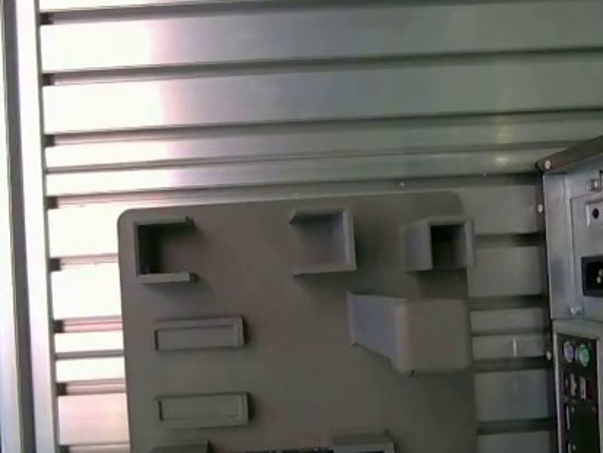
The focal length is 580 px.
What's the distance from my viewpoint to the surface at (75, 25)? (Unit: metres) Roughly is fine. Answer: 0.37 metres
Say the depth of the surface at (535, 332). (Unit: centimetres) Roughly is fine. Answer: 38 centimetres
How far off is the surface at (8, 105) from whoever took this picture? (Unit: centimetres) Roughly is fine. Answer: 36 centimetres
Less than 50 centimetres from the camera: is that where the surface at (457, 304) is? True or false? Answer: True
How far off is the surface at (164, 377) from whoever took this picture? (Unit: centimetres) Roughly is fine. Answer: 35 centimetres
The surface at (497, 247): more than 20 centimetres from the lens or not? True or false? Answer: True
